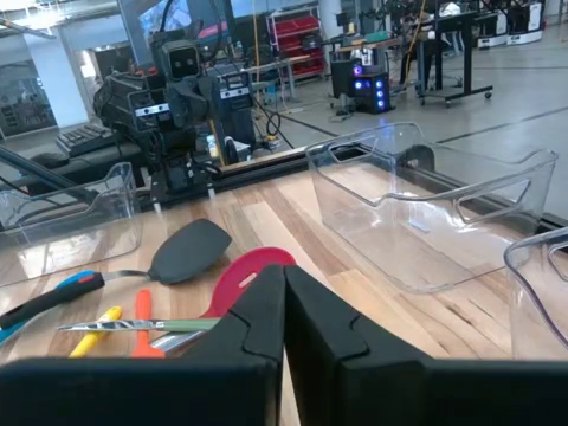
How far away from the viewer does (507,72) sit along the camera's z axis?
5.515 metres

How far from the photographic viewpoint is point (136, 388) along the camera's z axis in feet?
0.106

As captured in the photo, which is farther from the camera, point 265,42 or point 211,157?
point 265,42

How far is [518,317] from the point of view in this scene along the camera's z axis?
30.0cm

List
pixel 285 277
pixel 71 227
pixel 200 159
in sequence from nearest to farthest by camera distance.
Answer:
pixel 285 277 → pixel 71 227 → pixel 200 159

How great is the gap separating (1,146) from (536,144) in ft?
11.124

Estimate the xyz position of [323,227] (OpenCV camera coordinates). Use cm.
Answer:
(5.4, 2.1, 55.0)

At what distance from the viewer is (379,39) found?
15.394 feet

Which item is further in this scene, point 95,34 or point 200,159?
point 95,34

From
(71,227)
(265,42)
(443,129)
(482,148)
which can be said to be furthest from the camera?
(265,42)

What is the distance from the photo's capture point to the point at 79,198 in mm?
679

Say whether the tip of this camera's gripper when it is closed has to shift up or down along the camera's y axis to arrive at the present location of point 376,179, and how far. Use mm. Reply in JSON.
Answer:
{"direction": "up", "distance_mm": 75}

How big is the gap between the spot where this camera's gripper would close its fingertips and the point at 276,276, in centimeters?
1.8

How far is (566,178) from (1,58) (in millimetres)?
5005

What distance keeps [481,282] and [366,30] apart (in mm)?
5218

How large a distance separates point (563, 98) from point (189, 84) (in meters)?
4.506

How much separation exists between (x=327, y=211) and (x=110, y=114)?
555mm

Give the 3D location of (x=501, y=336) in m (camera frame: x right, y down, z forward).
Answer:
(0.174, 0.100, 0.327)

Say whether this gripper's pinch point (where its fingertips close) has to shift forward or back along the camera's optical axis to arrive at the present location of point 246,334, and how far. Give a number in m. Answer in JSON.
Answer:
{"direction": "back", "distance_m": 0.046}

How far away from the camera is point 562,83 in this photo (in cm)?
452.6

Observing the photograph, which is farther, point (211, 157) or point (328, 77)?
point (328, 77)

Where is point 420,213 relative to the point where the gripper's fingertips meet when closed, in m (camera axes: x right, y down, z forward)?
(0.119, -0.018, 0.241)

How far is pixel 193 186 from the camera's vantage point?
0.742 metres

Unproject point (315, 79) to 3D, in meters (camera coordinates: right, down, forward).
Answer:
(0.422, -1.856, 5.421)

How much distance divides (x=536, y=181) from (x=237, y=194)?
0.480 m

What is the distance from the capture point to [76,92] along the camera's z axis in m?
4.065

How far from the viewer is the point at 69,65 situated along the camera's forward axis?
156.79 inches
